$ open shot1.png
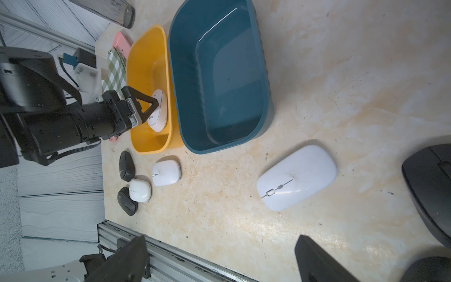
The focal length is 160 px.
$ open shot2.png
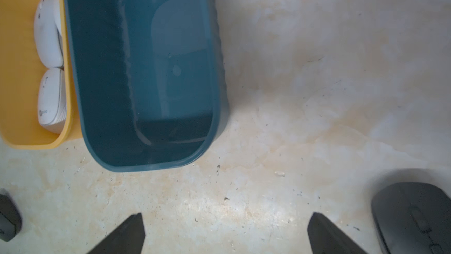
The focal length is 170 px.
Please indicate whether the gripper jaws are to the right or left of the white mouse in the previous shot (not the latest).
left

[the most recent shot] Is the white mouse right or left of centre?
left

